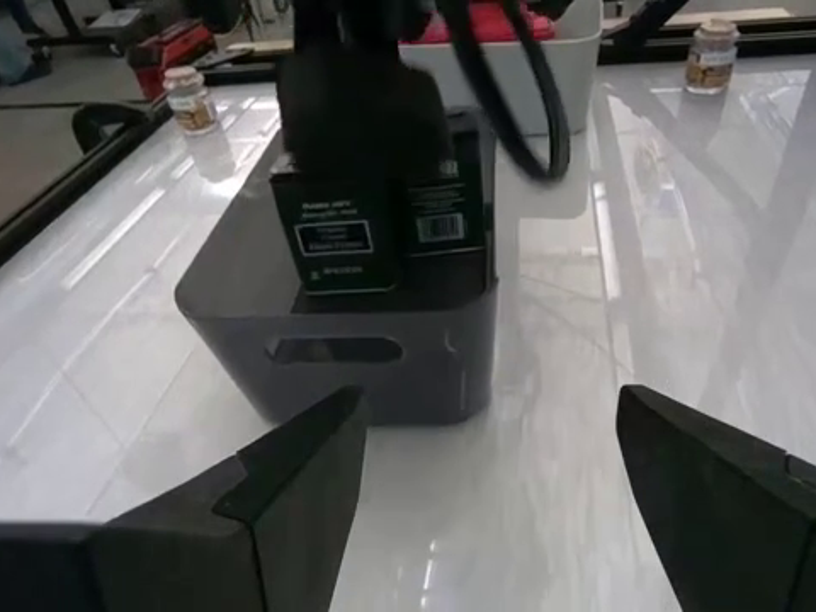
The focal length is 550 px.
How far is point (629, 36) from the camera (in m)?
0.587
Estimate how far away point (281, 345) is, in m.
0.227
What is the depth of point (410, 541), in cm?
22.9
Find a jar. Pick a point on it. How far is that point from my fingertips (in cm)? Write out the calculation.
Where the fingertips would meet: pixel (494, 408), depth ≈ 11.0 cm
Jar: pixel (713, 53), depth ≈ 50.1 cm
Forward = object depth - fingertip depth = 50.1 - 11.0 = 39.1 cm
Right of the fingertips ≈ 23.7 cm
Down from the fingertips ≈ -25.7 cm
Distance = √(forward² + right² + down²) = √(39.1² + 23.7² + (-25.7)²) = 52.4 cm
